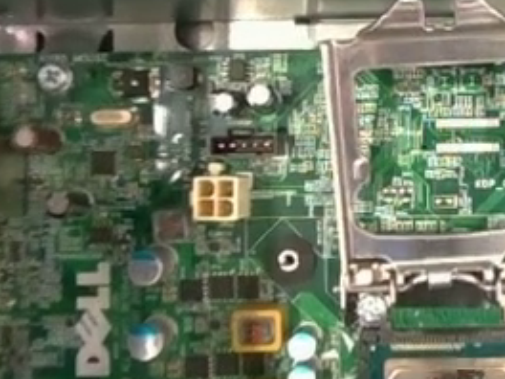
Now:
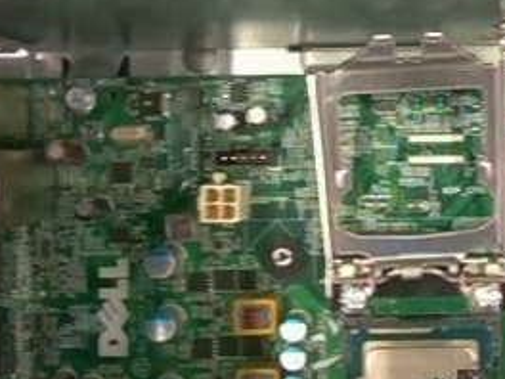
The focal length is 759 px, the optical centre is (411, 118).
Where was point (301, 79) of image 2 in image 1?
[311, 54]
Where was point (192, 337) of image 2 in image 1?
[184, 354]
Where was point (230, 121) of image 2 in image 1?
[228, 102]
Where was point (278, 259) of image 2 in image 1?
[284, 263]
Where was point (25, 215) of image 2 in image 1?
out of view
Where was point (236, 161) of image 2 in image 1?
[235, 149]
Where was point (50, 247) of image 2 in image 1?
[21, 250]
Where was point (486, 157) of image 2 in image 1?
out of view
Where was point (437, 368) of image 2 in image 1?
out of view
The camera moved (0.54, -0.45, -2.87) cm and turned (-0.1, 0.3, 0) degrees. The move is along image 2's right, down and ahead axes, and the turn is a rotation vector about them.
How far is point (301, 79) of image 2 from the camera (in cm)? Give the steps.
Match in image 1: (311, 54)
Lens distortion: small
Corrected for the turn = (311, 54) rotated by (0.1, -0.3, 0) degrees = (307, 53)
Parallax in y = 53 − 79 = -26 px
Pixels from centre = 53 − 118 = -65 px
Depth = (focal length × move down − pixels from centre × move ahead) ÷ parallax = (759 × (-0.45) − (-65) × (-2.87)) ÷ (-26) = (-341.55 − 186.55) ÷ (-26) = -528.1 ÷ (-26) = 20.3 cm
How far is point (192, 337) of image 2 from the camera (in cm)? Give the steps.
Match in image 1: (184, 354)
Lens distortion: small
Corrected for the turn = (184, 354) rotated by (0.1, -0.3, 0) degrees = (180, 353)
Parallax in y = 353 − 337 = 16 px
Pixels from centre = 353 − 118 = 235 px
Depth = (focal length × move down − pixels from centre × move ahead) ÷ parallax = (759 × (-0.45) − 235 × (-2.87)) ÷ 16 = (-341.55 − (-674.45)) ÷ 16 = 332.9 ÷ 16 = 20.8 cm
